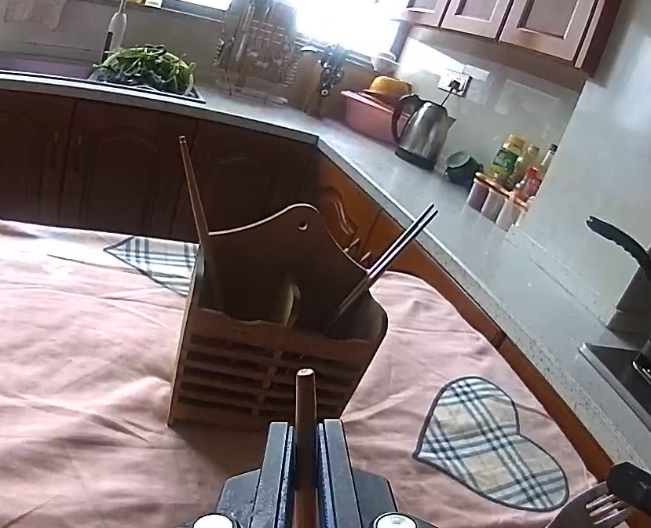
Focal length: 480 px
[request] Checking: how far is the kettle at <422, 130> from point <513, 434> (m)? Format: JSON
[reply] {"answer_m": 1.25}
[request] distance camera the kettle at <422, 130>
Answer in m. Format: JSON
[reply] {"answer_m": 1.57}
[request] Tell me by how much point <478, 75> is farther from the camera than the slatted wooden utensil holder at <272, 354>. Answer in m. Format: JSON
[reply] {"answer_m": 1.30}
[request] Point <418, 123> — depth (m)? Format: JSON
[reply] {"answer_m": 1.58}
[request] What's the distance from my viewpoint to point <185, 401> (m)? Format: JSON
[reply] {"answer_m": 0.36}
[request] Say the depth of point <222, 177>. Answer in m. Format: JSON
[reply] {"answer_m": 1.41}
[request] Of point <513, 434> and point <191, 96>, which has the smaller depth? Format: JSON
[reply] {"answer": "point <513, 434>"}
